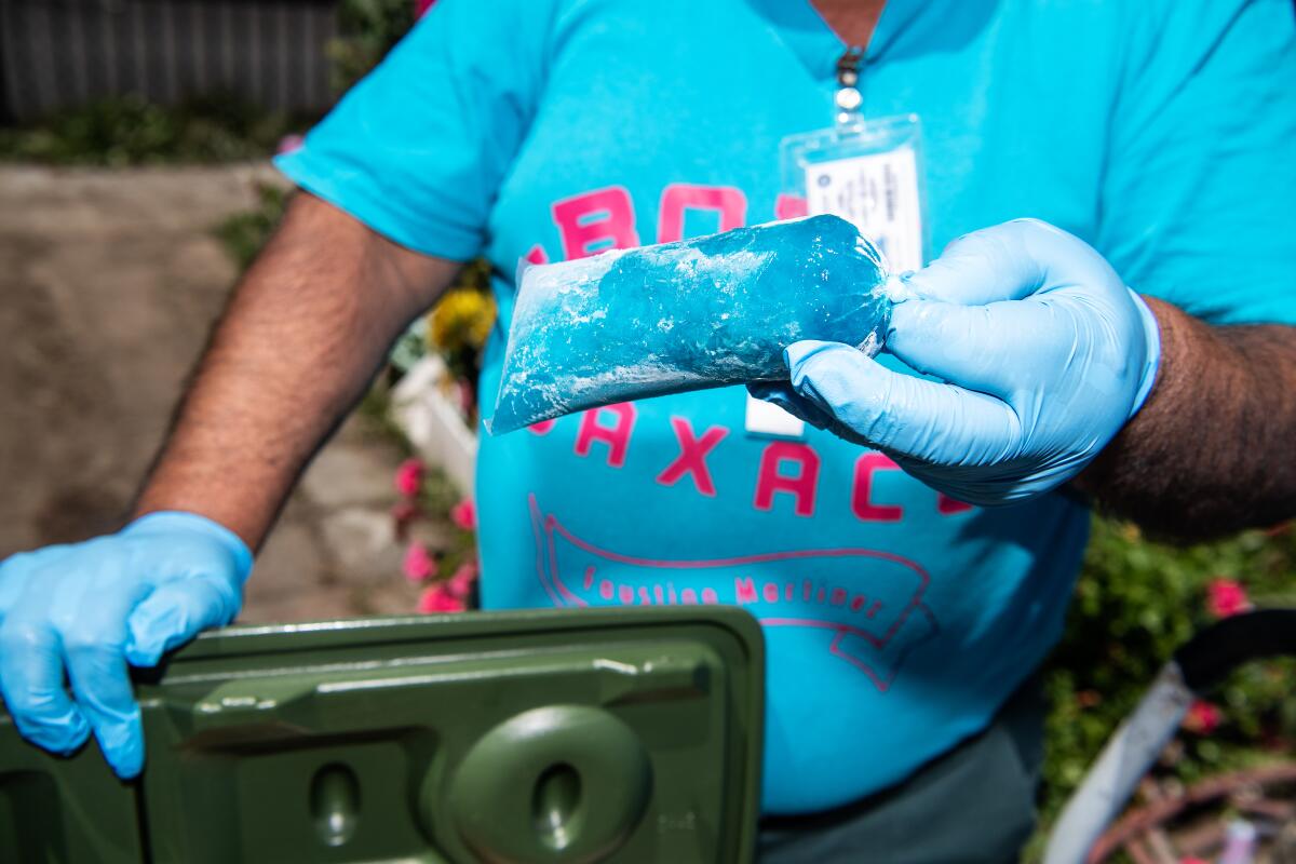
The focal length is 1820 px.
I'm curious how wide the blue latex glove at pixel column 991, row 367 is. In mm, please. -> about 108mm
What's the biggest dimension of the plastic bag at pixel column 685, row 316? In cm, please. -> about 15.8cm
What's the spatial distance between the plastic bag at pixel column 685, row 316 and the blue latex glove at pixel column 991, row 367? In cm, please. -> about 12.5cm
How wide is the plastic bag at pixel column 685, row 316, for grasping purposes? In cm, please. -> about 5.9cm
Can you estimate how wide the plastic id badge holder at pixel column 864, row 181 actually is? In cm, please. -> about 7.7cm
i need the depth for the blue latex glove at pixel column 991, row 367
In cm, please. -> about 73.0cm
